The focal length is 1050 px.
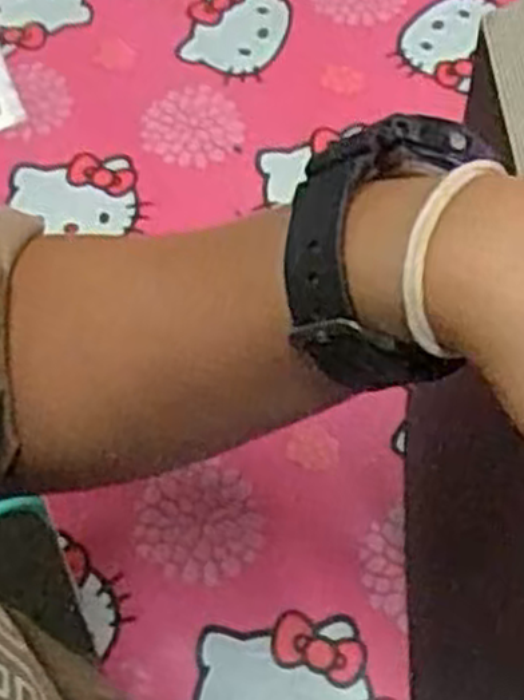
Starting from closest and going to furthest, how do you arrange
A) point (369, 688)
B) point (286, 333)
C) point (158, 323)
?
point (286, 333) → point (158, 323) → point (369, 688)

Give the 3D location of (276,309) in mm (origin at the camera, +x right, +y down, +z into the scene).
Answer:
(4, -10, 266)

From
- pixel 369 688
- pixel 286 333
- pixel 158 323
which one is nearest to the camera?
pixel 286 333

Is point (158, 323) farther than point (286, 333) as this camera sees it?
Yes

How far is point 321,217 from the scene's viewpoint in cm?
25.6

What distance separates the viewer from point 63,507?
0.517m

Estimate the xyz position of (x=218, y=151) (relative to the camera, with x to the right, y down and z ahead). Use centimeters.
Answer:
(-2.6, -12.0, 64.7)

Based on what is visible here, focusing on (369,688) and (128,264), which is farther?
(369,688)

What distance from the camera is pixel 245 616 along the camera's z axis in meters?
0.487

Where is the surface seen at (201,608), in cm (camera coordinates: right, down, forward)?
(-2.9, 12.2, 49.2)

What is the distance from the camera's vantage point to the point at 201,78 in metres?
0.684

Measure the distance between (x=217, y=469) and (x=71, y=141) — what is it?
0.831 feet

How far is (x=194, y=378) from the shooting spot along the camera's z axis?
0.969 feet

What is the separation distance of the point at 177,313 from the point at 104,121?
40.3 cm

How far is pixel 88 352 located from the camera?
317mm

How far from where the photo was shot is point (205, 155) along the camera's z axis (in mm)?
647

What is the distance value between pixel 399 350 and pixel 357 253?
0.025 m

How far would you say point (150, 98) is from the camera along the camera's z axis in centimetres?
67.4

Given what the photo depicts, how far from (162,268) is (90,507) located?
0.787 ft

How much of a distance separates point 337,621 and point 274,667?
0.116 feet

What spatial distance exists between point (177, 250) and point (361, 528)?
23.7 cm

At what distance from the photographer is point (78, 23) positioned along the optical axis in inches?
28.48
